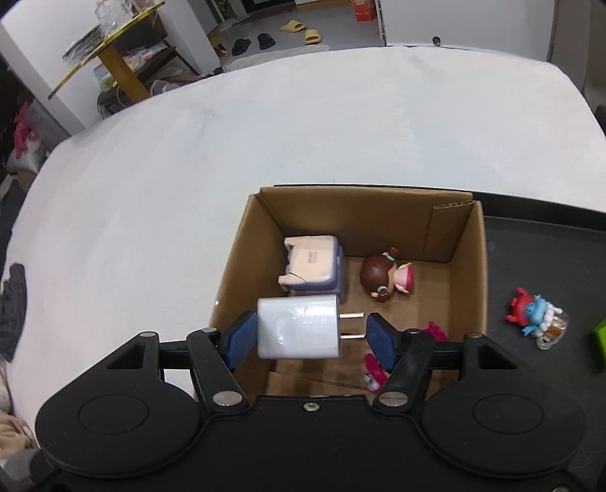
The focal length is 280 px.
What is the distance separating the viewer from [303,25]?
152.9 cm

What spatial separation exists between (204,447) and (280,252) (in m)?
0.187

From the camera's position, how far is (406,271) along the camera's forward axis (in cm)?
20.3

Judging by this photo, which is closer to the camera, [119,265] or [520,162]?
[520,162]

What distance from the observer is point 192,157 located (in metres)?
0.402

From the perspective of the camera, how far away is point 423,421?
1.85 inches

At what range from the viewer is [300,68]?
448mm

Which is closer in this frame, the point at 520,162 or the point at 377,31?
the point at 520,162

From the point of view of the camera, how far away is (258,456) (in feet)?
0.132

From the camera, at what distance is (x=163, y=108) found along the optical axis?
0.547 meters

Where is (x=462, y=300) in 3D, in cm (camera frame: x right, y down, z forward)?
(9.9, 3.2, 16.4)

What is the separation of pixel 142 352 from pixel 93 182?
0.652 metres

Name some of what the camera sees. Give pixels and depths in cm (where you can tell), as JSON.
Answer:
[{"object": "yellow-edged side table", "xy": [110, 49], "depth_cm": 61.6}, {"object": "white charger", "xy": [297, 331], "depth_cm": 12.9}, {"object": "black tray", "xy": [530, 265], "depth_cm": 20.1}, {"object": "white cloth", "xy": [264, 132], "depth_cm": 37.9}, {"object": "pale lilac block toy", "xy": [312, 265], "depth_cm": 20.4}, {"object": "green block", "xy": [600, 336]}]

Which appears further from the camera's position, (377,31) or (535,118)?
(377,31)

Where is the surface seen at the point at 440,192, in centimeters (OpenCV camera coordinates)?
(7.6, -3.4, 15.2)

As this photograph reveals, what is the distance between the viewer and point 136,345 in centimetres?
7.6

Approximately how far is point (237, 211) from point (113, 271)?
8.75 inches

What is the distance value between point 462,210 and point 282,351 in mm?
132
